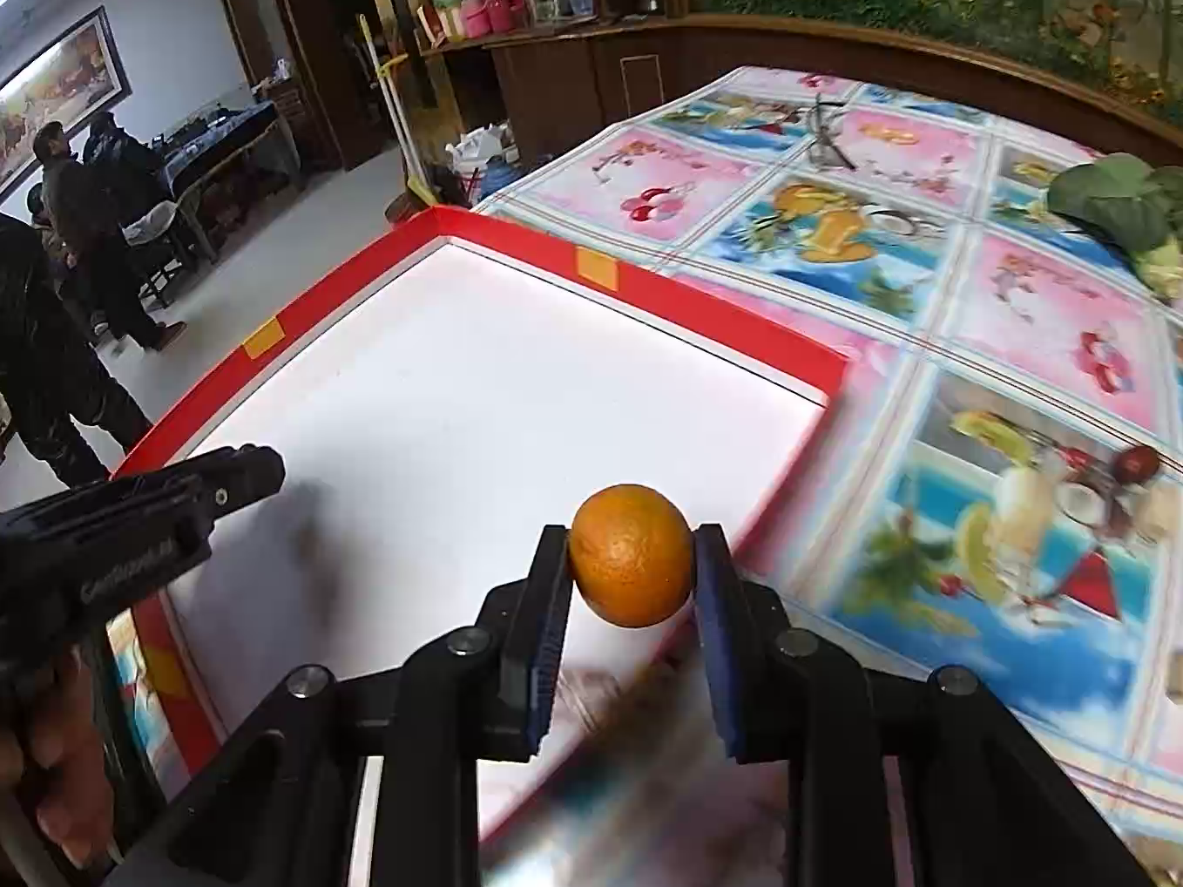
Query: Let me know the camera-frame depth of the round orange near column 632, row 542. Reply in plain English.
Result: The round orange near column 632, row 542 appears at a camera distance of 10.1 centimeters.
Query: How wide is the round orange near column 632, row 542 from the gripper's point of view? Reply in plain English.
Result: To fit around the round orange near column 632, row 542, the fingers should spread 2.5 centimeters.
